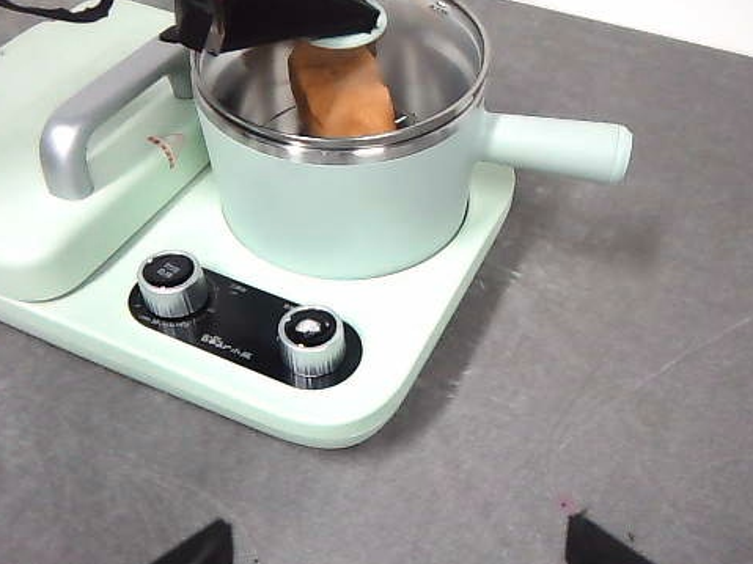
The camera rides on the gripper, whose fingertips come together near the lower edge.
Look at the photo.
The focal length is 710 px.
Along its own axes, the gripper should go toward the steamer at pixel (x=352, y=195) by 0.9 in left and 1.0 in up.
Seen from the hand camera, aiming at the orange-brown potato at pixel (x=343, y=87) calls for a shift up.
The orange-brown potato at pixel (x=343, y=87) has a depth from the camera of 14.8 in.
